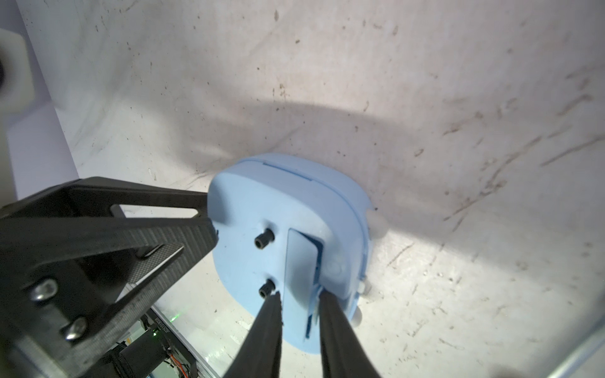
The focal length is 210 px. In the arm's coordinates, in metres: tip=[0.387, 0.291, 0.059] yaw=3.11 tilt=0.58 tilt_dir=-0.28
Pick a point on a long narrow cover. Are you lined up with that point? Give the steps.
Long narrow cover: pixel (300, 262)
Where the gripper would land: (303, 301)
Offset right in the picture ≈ -0.002 m
Offset up in the picture ≈ 0.019 m
Picture right, in the arm's axes = (cos(yaw), sin(yaw)) = (cos(3.11), sin(3.11)) = (-1.000, 0.032)
Picture up, in the arm's axes = (-sin(yaw), cos(yaw)) = (-0.032, -1.000)
Move = offset right * picture right + offset up * picture up = -0.002 * (-1.000, 0.032) + 0.019 * (-0.032, -1.000) = (0.001, -0.019) m
New position = tip + move = (0.387, 0.291) + (0.001, -0.019) = (0.388, 0.272) m
Length of the move = sqrt(0.001^2 + (-0.019)^2) = 0.019 m
Lined up (within 0.02 m)? 0.019 < 0.02, so yes
